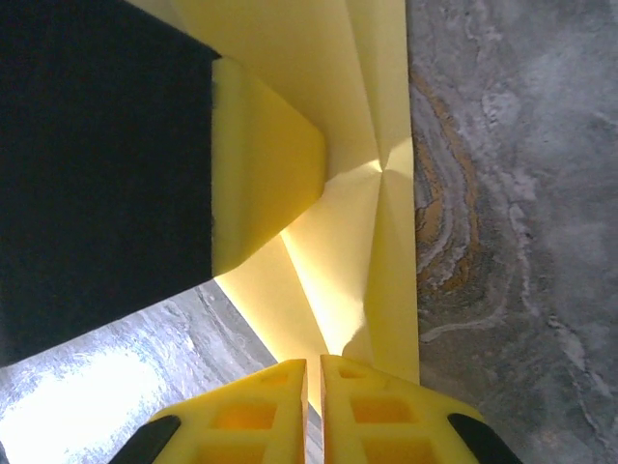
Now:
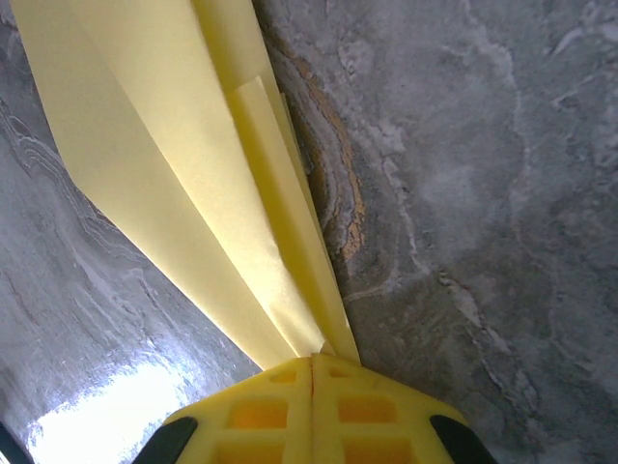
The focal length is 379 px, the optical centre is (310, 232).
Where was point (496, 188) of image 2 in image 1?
out of view
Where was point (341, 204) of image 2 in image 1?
[454, 239]
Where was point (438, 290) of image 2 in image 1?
[545, 331]
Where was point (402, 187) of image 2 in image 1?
[525, 232]
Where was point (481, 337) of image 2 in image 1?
[582, 380]
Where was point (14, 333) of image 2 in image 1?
hidden
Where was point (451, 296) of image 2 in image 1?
[557, 338]
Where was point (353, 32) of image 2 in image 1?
[503, 84]
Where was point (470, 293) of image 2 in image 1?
[579, 338]
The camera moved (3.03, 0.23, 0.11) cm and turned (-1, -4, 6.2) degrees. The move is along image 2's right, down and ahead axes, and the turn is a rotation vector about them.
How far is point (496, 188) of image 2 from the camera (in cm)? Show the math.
In image 1: out of view, so can't triangulate
Estimated depth ≈ 6.1 cm
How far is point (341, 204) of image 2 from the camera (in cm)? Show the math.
In image 1: (454, 239)
Lens distortion: small
Without the rotation = (454, 239) rotated by (1, 4, -6.2) degrees = (485, 215)
Disparity in x = 485 - 341 = 144 px
Pixels from centre = 485 - 310 = 175 px
Depth = (focal length × move right - pixels from centre × move ahead) / disparity = (379 × 3.03 - 175 × 0.11) / 144 = (1148.37 - 19.25) / 144 = 1129.12 / 144 = 7.8 cm
